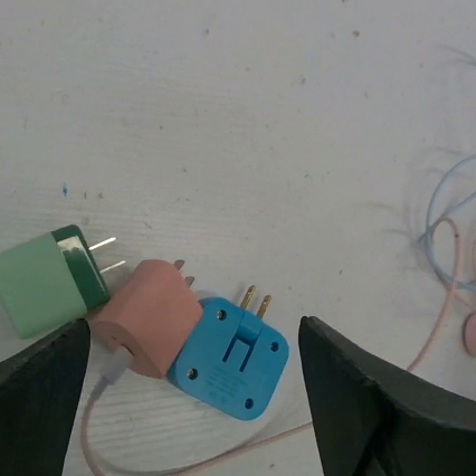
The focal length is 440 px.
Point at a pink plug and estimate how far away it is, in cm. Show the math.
Pixel: (153, 311)
Edge pixels: (127, 348), (186, 278)
Size in the image = √((186 − 127)² + (348 − 278)²) = 92 px
Physical size ≈ 4.5 cm
Distance from the camera = focal length × physical size / size in the image = 440 × 4.5 / 92 = 21.5 cm
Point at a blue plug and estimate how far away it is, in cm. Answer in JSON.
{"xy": [230, 361], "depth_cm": 24.2}
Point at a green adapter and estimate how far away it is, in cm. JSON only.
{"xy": [47, 279], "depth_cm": 19.5}
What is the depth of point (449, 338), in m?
0.346
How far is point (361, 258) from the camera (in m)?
0.311
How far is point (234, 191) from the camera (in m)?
0.270
